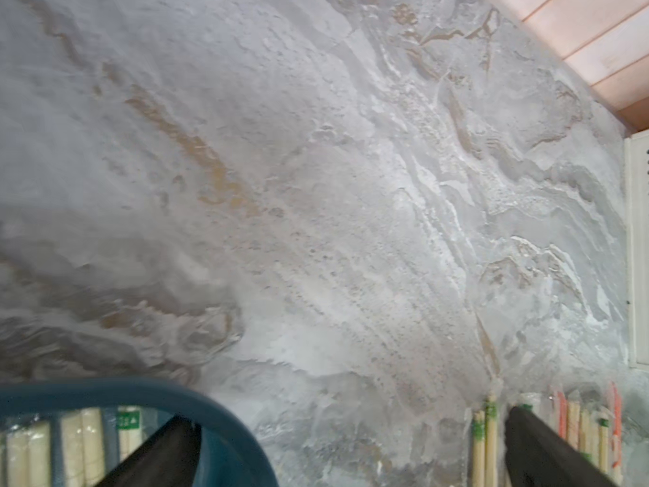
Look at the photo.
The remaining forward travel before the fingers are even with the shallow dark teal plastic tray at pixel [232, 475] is 21 mm.
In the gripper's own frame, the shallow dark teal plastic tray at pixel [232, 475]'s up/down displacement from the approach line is 61 mm down.
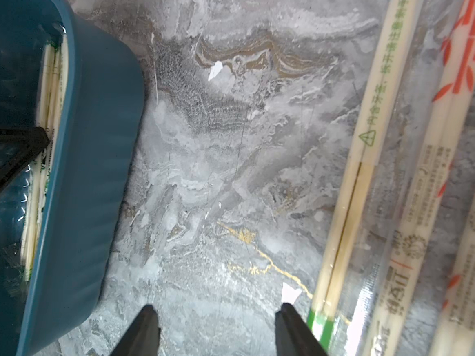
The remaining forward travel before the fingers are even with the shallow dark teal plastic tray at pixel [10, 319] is 83 mm.
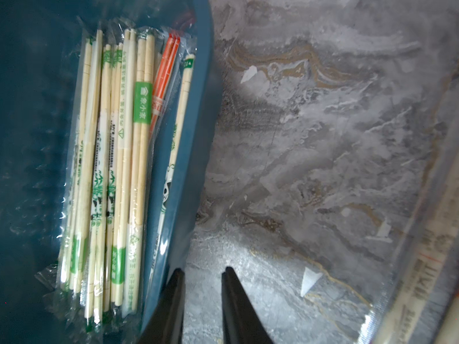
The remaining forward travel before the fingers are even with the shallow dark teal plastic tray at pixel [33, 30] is 109 mm.
